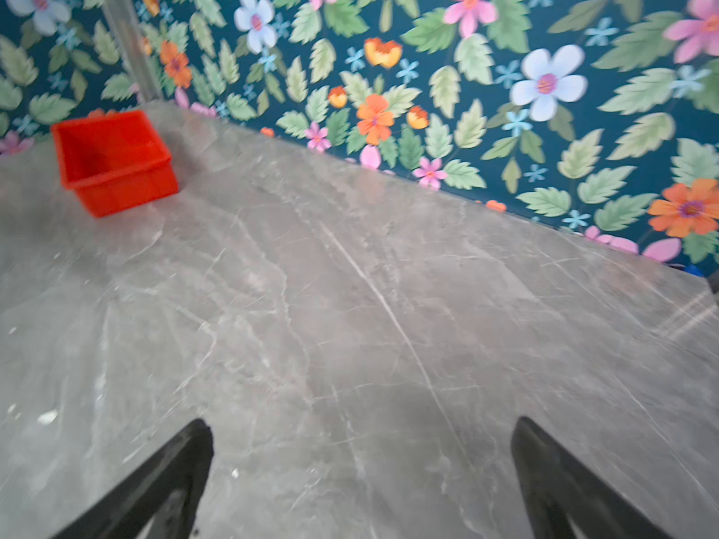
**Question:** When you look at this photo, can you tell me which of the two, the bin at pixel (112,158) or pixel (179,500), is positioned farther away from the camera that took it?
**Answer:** the bin at pixel (112,158)

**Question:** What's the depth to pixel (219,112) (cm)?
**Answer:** 69.0 cm

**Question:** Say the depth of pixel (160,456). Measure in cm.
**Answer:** 7.8 cm

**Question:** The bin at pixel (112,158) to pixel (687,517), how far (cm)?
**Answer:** 84.9 cm

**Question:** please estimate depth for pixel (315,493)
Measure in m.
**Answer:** 0.245 m

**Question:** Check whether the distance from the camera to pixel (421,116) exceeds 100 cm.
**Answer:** no

